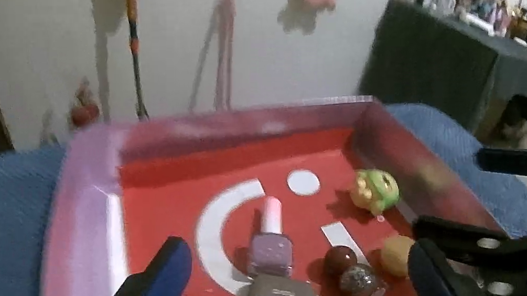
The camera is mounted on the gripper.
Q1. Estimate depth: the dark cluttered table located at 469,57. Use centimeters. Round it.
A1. Approx. 106 cm.

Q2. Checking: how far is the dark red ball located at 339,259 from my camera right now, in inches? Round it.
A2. Approx. 9 in.

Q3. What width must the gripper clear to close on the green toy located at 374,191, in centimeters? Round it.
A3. Approx. 5 cm.

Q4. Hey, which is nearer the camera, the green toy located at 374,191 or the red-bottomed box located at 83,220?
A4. The red-bottomed box.

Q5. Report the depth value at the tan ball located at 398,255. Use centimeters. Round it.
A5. Approx. 25 cm.

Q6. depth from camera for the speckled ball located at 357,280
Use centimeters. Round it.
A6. Approx. 22 cm.

